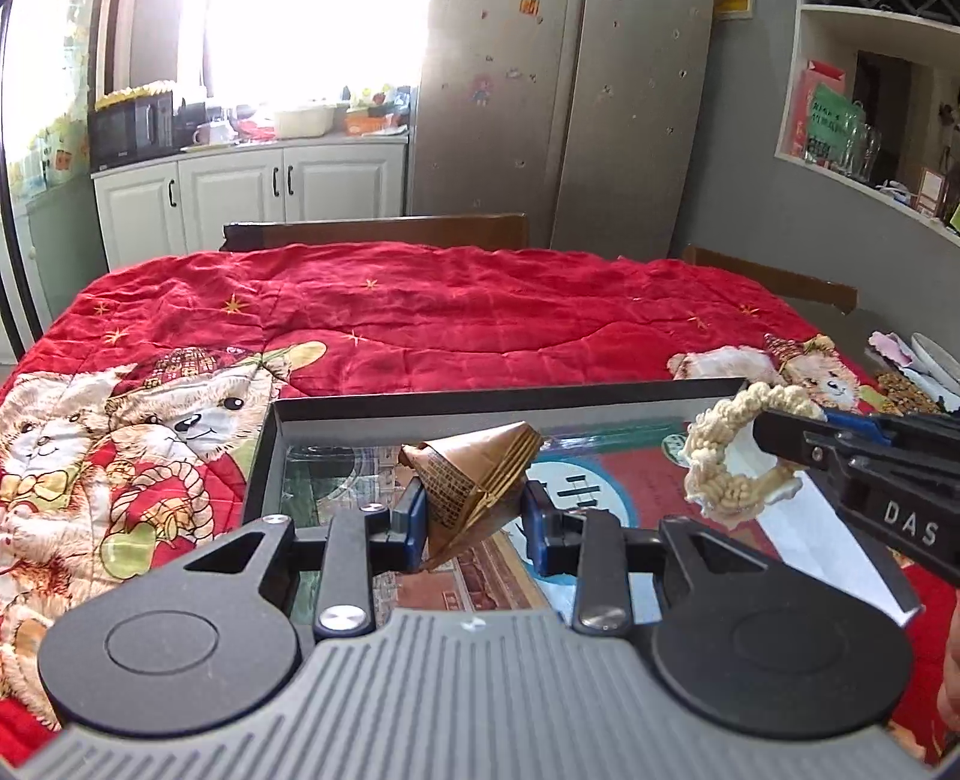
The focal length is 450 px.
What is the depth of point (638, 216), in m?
1.354
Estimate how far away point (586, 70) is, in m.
1.052
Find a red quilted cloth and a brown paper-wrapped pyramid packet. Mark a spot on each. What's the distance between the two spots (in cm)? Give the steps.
Red quilted cloth: at (144, 393), depth ≈ 26.2 cm
Brown paper-wrapped pyramid packet: at (471, 475), depth ≈ 13.5 cm
Gap in the image plane ≈ 24.2 cm
Depth gap = 26.2 - 13.5 = 12.7 cm
Total distance = √(gap in the image plane² + depth gap²) = √(24.2² + 12.7²) = 27.3 cm
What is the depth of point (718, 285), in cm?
53.8
